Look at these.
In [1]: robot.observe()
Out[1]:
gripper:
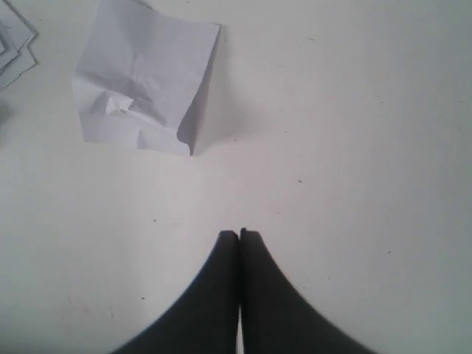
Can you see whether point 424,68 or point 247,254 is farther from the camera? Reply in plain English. Point 424,68, it's more distant.
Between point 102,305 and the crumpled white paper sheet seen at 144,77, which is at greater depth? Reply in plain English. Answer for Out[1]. I think point 102,305.
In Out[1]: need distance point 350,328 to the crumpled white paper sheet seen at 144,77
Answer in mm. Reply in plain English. Just about 291 mm.
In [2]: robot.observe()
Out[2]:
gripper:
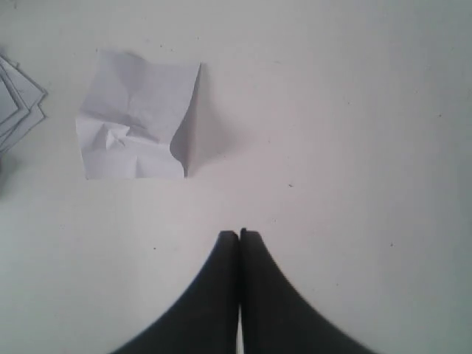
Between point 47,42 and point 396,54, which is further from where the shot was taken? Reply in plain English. Point 47,42 is the more distant one.
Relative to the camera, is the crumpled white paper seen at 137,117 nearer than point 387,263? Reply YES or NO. NO
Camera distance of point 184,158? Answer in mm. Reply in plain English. 355 mm or so.
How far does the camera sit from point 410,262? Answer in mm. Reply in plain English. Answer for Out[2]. The camera is 310 mm from point 410,262.
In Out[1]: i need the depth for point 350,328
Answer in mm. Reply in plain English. 333 mm.
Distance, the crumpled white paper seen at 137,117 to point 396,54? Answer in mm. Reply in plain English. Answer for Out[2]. Close to 255 mm.
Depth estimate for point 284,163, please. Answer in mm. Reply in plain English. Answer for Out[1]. That's 323 mm.
